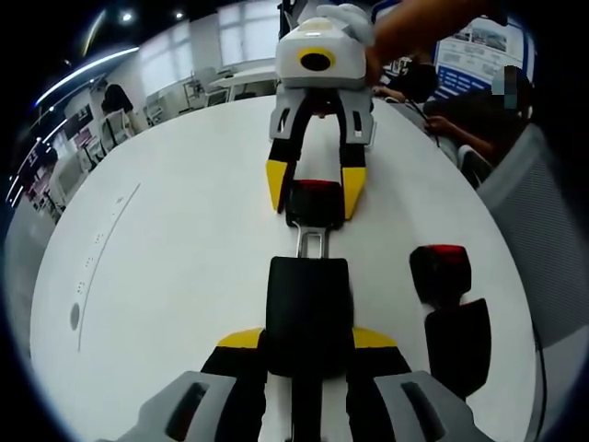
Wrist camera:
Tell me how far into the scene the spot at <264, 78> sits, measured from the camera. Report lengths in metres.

1.245 metres, roughly.

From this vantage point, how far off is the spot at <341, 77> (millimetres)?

126 millimetres or so.

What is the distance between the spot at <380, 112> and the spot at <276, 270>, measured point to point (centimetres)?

47.5 centimetres

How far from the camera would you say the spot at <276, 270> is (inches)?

Around 4.4 inches.

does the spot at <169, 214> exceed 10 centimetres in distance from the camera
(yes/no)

Yes.

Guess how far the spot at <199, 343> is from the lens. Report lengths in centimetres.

I'd estimate 11.4 centimetres.

